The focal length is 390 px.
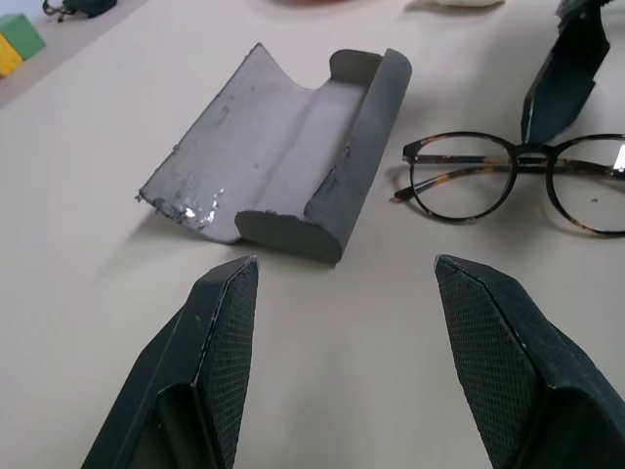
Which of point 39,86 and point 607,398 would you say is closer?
point 607,398

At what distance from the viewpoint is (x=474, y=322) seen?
0.081 m

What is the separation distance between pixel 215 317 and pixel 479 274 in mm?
56

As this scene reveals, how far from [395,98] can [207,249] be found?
14.4cm

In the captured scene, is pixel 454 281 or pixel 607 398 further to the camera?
pixel 454 281

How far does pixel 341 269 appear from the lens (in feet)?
0.643

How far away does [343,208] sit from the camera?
0.621 feet

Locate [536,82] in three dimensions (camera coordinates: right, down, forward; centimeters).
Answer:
(11.4, -7.9, 19.7)

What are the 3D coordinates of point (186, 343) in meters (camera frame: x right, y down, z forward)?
(-0.022, 0.018, 0.065)

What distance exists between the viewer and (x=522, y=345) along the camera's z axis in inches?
2.50

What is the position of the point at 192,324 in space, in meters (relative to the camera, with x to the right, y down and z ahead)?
(-0.022, 0.016, 0.068)

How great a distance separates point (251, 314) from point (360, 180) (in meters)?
0.122

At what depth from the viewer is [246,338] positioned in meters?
0.090

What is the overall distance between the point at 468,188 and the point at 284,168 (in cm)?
11.6

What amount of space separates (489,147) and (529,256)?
0.077 meters

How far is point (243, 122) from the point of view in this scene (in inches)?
10.23

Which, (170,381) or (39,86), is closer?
(170,381)

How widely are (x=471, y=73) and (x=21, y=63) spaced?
56.0 centimetres

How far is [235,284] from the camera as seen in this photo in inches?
3.28

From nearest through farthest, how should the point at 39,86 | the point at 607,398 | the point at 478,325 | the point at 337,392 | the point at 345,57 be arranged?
1. the point at 607,398
2. the point at 478,325
3. the point at 337,392
4. the point at 345,57
5. the point at 39,86

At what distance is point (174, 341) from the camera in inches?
2.60

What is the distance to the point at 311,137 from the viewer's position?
0.894 feet

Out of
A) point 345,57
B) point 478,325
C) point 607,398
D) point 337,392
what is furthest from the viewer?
point 345,57
